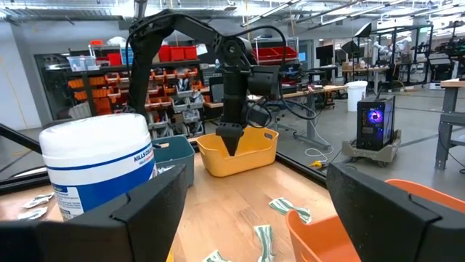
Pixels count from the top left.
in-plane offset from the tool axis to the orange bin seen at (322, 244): 11 centimeters to the right, 19 centimeters down
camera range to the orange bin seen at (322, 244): 31 centimeters
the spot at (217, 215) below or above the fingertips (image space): below
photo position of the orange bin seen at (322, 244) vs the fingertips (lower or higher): lower
